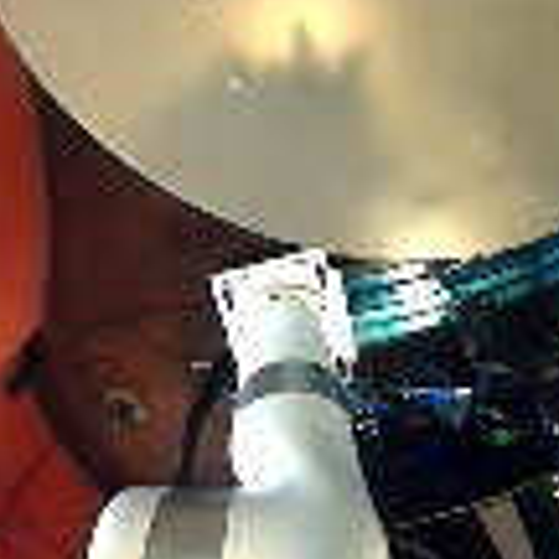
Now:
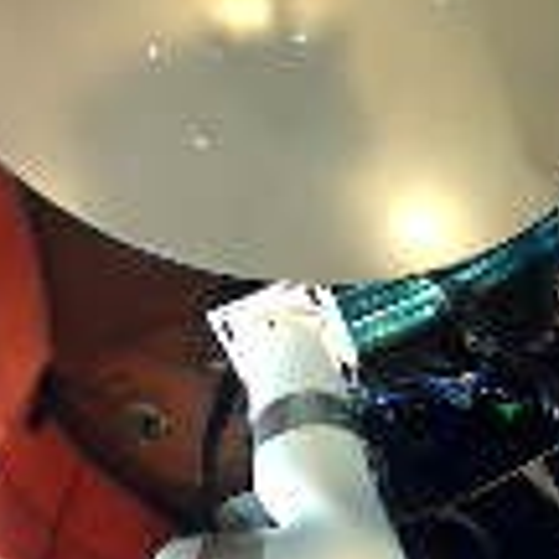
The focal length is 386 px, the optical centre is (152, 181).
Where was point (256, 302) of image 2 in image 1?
[261, 273]
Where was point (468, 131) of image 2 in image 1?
[495, 125]
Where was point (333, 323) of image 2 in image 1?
[335, 307]
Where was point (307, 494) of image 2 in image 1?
[287, 453]
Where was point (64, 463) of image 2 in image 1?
[34, 435]
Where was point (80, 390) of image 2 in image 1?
[63, 365]
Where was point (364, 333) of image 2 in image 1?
[365, 330]
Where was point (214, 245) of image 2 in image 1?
[231, 196]
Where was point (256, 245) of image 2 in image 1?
[272, 203]
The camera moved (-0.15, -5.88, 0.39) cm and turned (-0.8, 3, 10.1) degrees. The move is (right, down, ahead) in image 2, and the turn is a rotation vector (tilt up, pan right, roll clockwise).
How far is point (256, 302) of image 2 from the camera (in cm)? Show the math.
In image 1: (261, 273)
Lens distortion: too large to triangulate
Depth by eye ≈ 39.9 cm
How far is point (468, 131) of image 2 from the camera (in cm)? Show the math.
In image 1: (495, 125)
Lens distortion: too large to triangulate
Depth by eye ≈ 26.9 cm
